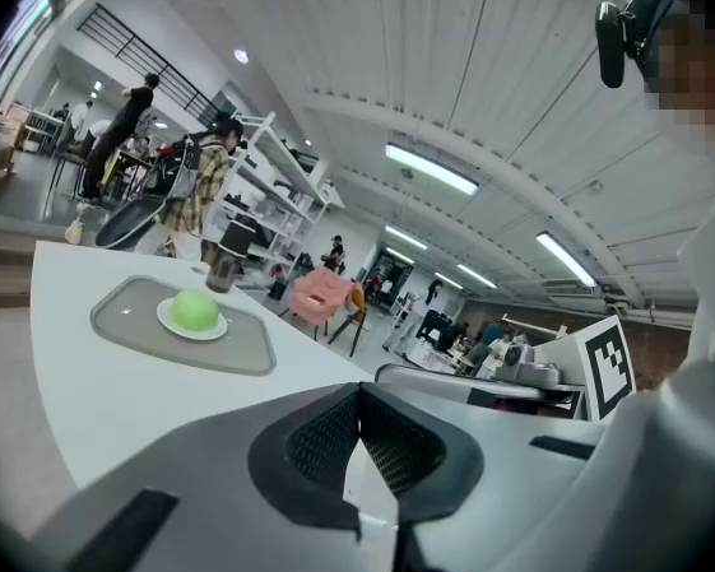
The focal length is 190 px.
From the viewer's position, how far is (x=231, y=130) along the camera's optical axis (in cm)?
100.9

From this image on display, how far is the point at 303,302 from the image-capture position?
219.6cm

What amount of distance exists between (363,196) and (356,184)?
25.08 inches

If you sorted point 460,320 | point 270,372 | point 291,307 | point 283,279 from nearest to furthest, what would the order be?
point 270,372 → point 291,307 → point 283,279 → point 460,320

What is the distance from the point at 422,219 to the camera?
4.09m

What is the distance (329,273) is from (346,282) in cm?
31.0

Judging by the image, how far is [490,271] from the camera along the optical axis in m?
4.45

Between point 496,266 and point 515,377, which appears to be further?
point 496,266

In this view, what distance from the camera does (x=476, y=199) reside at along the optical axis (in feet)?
8.28

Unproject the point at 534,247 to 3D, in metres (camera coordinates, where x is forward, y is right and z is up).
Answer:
(2.569, 3.022, 0.654)

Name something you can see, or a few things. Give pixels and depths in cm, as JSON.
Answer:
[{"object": "vegetable", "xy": [194, 310], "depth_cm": 30.7}]

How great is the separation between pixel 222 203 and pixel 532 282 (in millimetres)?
5427

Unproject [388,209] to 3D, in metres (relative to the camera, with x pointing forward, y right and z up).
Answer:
(4.523, 0.751, 1.887)

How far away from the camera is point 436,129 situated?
1668 mm

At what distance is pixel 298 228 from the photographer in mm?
3461

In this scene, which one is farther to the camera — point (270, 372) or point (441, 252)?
point (441, 252)

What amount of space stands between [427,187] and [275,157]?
2422mm

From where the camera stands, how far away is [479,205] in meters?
2.60
